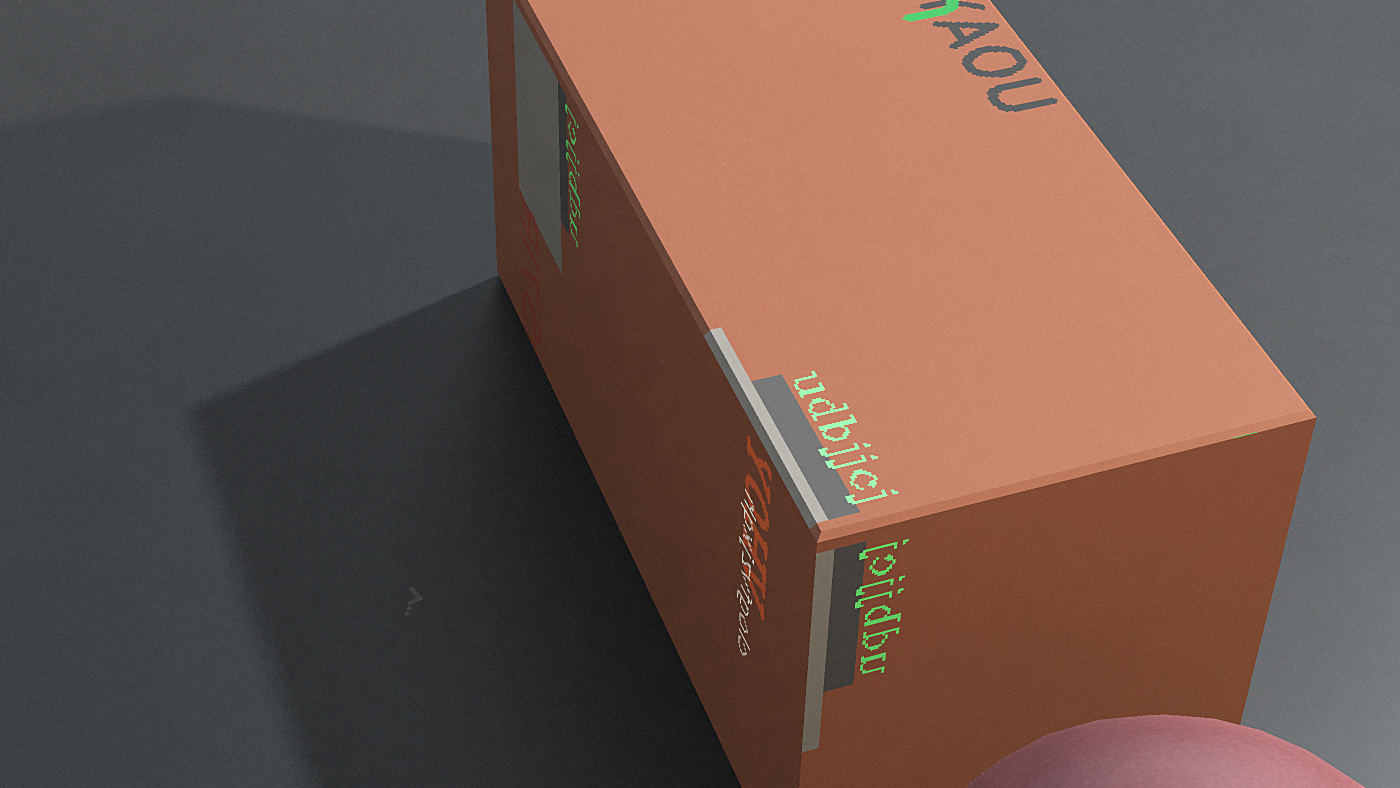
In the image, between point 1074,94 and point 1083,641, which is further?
point 1074,94

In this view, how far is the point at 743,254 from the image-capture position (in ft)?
1.061

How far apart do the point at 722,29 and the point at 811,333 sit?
65 mm

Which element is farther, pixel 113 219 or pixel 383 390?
pixel 113 219

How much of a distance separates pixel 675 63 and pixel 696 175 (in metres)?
0.025

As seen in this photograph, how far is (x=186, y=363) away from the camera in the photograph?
0.405 metres

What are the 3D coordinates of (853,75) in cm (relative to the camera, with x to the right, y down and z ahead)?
(2.1, -4.3, 35.2)

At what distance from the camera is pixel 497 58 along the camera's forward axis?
1.269 feet

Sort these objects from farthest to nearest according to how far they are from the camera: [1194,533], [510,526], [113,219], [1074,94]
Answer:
[1074,94], [113,219], [510,526], [1194,533]

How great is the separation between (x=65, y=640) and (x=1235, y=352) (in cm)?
16.6

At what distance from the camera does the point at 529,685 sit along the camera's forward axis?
357 millimetres

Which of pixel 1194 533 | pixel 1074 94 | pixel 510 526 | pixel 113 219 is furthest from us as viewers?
pixel 1074 94

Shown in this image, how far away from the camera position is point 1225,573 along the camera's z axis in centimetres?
31.9

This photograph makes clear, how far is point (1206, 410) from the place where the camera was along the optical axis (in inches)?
11.97

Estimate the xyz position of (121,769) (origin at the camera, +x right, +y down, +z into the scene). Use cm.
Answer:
(-7.7, 5.0, 34.5)

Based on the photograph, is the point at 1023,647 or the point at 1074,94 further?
the point at 1074,94

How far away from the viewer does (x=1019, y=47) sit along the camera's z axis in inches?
14.09

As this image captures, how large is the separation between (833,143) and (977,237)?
0.085ft

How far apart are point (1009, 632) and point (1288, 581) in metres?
0.080

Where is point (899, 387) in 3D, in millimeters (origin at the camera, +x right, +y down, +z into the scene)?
(24, -1, 306)

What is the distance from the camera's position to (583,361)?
37.7cm

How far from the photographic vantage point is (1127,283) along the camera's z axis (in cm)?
32.1

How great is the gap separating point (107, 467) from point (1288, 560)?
17.6cm
